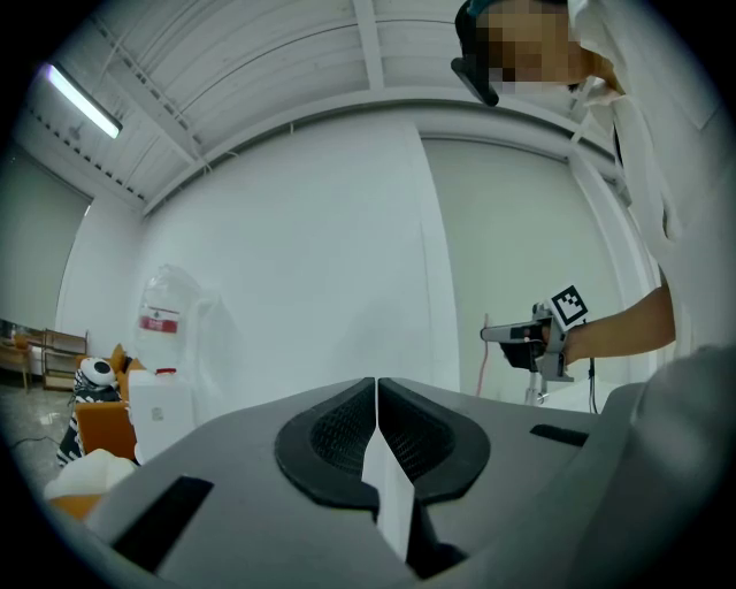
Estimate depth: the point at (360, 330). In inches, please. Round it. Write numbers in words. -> Twenty-four inches
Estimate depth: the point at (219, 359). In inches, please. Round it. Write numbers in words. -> Twenty-six inches
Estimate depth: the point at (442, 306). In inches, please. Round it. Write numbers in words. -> Twenty-three inches
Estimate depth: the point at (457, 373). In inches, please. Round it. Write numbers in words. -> Twenty-one inches
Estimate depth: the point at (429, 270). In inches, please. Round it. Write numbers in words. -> Twenty-five inches
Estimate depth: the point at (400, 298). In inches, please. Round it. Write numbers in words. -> Twenty-four inches
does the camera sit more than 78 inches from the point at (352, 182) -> No
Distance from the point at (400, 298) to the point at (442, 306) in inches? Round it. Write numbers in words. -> Six inches
